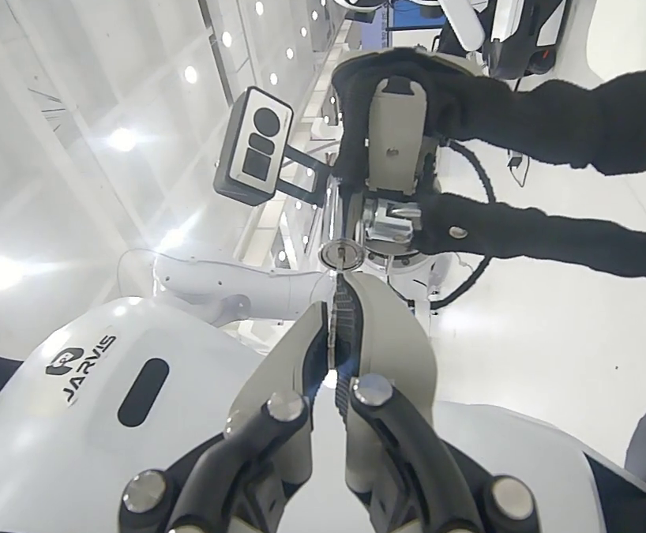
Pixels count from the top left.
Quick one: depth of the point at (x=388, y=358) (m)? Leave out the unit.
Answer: 0.102
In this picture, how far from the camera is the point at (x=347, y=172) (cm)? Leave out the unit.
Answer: 17.0
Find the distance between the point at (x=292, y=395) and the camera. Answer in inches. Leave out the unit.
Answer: 3.4
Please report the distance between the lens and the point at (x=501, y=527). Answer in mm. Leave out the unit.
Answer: 61
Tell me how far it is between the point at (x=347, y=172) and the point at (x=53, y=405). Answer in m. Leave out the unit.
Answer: 0.324
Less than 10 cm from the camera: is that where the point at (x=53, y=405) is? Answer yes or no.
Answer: No.
